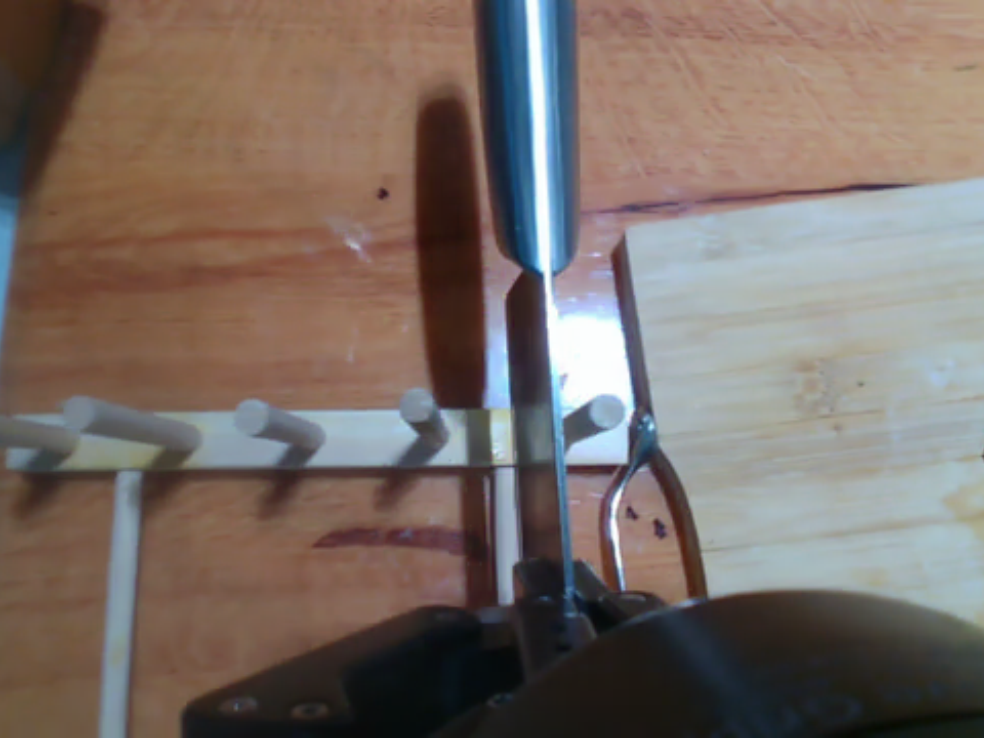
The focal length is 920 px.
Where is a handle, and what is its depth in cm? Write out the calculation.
Position in the image: (550, 156)
Endpoints: (484, 138), (577, 135)
Apparent size = √((577 - 484)² + (138 - 135)²) = 93 px
Physical size ≈ 1.9 cm
Depth = focal length × physical size / apparent size = 920 × 1.9 / 93 = 18.8 cm
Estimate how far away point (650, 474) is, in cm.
32.1
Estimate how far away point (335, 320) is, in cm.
33.9
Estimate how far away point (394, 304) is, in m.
0.338
